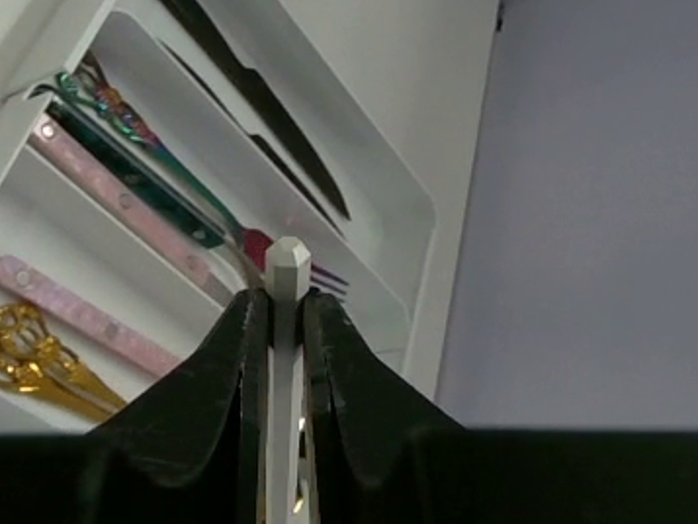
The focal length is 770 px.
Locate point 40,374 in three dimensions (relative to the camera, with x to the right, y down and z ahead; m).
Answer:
(-0.119, 0.043, 0.292)

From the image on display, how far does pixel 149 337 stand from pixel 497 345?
332mm

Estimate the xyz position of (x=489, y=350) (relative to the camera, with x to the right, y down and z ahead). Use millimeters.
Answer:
(106, 66, 603)

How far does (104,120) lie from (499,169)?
44.6cm

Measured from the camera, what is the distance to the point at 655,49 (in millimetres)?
690

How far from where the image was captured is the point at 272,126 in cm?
43.7

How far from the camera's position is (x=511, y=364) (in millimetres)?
586

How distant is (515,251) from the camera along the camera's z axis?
0.645 metres

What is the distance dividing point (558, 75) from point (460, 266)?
8.72 inches

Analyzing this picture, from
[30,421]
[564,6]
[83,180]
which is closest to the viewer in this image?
[30,421]

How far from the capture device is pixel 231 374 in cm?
10.1

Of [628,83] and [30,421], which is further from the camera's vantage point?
[628,83]

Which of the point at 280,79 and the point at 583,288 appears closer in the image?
the point at 280,79

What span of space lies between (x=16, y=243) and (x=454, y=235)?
40.2 centimetres

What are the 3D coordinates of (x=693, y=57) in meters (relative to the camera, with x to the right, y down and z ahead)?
(0.288, -0.173, 0.659)

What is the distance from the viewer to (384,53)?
1.873 ft

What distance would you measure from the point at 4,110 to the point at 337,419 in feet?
0.834

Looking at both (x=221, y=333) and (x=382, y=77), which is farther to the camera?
(x=382, y=77)

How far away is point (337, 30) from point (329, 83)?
0.099 m

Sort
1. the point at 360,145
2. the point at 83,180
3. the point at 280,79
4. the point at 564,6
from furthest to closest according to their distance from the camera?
the point at 564,6 → the point at 360,145 → the point at 280,79 → the point at 83,180

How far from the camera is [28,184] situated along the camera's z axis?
0.287 meters

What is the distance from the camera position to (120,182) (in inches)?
12.95

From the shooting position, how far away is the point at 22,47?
30.8 centimetres
